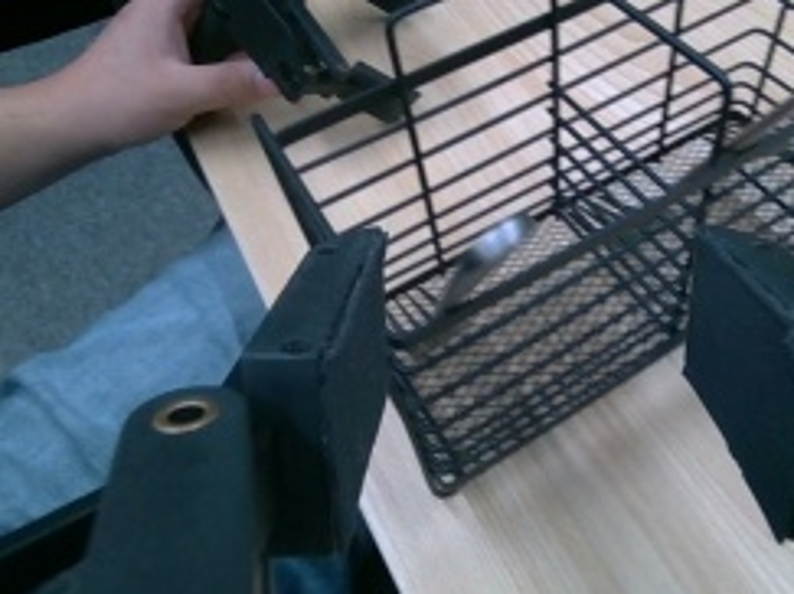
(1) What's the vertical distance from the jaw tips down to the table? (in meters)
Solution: 0.171
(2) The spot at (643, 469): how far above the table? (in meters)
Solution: 0.000
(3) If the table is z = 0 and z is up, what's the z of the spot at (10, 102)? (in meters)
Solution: 0.041
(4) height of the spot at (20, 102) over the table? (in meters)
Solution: 0.040
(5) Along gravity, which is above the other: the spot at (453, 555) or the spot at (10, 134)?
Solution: spot at (10, 134)
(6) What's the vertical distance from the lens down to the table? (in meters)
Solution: 0.267
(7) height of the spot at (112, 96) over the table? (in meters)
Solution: 0.038
